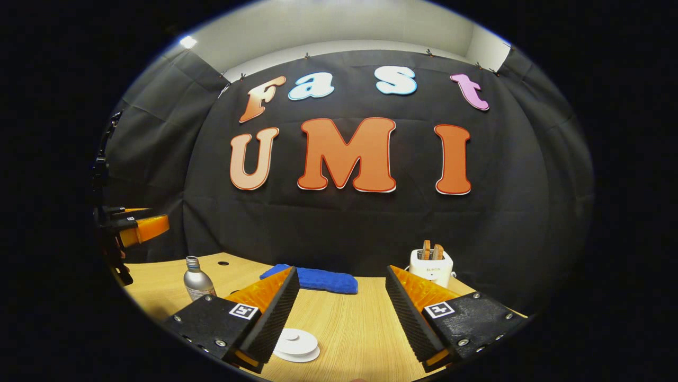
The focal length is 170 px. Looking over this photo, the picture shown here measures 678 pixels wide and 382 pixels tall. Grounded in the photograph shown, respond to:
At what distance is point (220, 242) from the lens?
791 mm

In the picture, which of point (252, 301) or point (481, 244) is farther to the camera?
point (481, 244)

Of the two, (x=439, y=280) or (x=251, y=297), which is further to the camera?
(x=439, y=280)

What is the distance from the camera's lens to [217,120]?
0.899m

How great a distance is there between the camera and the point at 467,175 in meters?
0.504

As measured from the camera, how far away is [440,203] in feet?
1.799

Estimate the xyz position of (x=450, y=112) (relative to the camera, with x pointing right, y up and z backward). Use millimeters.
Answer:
(461, 393, -524)

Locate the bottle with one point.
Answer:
[197, 281]

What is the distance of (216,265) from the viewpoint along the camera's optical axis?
586 mm

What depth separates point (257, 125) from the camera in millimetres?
782

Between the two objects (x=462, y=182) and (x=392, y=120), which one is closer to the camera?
(x=462, y=182)

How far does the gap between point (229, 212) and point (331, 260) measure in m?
0.616

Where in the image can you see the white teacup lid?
(295, 344)

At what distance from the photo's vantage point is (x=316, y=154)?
0.679 meters

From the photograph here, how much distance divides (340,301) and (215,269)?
22.41 inches

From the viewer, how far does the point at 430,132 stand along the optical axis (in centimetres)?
55.1

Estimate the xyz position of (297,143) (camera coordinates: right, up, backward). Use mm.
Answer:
(-193, 260, -706)

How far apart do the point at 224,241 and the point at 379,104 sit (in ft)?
3.731

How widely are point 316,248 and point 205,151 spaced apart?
106.1 centimetres

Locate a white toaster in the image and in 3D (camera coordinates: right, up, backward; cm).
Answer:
(431, 268), at (23.9, -21.7, -36.3)

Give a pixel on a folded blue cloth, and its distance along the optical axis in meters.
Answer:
(312, 278), 0.585 meters
